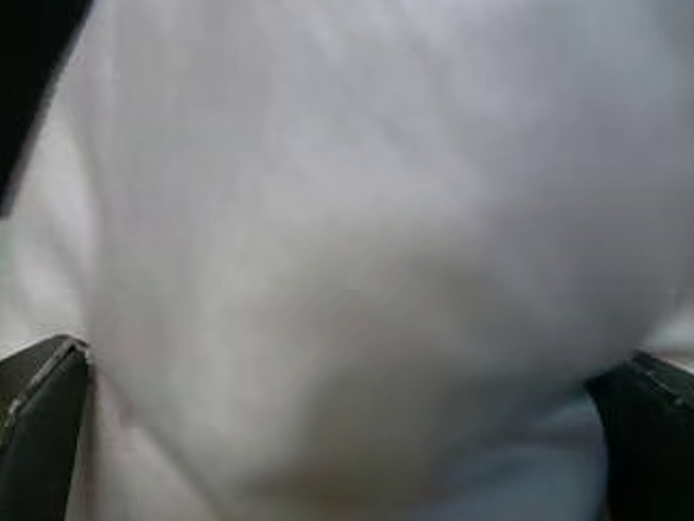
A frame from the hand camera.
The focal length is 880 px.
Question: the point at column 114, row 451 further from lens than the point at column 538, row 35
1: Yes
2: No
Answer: 1

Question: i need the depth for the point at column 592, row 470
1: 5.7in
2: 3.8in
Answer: 2

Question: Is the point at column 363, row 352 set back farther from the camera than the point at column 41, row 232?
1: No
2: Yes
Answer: 1

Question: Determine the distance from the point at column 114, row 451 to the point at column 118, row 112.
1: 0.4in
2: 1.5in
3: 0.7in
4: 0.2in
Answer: 2

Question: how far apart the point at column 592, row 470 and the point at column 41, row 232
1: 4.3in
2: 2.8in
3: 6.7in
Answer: 2

